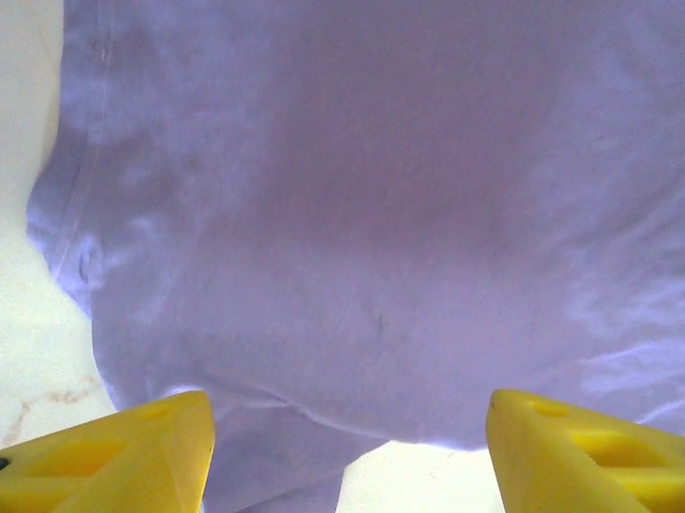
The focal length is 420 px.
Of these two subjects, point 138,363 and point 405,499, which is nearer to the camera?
point 138,363

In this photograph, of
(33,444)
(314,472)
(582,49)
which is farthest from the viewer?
(314,472)

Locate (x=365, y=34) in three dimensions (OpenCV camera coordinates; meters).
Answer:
(0.010, -0.103, 0.195)

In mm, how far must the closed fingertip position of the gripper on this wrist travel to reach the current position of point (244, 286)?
132

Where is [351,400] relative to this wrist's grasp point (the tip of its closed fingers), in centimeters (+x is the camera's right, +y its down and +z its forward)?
(0.3, 4.7, 14.5)

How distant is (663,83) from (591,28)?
0.054 m

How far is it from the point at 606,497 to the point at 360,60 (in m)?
0.191

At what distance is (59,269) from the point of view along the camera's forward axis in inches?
7.74

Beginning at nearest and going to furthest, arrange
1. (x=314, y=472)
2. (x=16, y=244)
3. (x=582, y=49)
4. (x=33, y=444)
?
(x=33, y=444) → (x=16, y=244) → (x=582, y=49) → (x=314, y=472)

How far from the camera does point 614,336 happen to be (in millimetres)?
260

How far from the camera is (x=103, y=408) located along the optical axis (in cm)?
21.5

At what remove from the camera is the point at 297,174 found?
0.205 metres

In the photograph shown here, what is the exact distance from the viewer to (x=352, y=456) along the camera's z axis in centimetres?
24.8

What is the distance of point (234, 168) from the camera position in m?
0.199

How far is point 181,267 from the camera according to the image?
0.676 ft

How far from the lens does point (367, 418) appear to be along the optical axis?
0.243 m

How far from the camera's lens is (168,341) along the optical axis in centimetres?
21.4

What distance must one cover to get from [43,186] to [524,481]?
0.214 meters

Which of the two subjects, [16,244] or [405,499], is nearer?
[16,244]

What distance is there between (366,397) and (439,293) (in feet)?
0.237

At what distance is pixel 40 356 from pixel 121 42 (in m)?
0.153

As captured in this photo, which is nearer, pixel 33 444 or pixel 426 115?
pixel 33 444

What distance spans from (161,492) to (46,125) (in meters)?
0.177

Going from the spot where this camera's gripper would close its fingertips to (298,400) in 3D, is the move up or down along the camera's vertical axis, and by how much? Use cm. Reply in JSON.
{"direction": "down", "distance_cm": 4.5}

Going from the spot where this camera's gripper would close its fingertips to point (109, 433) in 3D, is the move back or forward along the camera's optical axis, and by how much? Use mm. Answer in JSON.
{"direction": "back", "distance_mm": 22}

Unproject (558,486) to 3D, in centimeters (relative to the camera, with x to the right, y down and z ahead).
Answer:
(3.4, 3.6, 6.5)

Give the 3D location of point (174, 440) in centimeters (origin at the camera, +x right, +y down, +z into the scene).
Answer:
(-3.0, 3.4, 7.6)
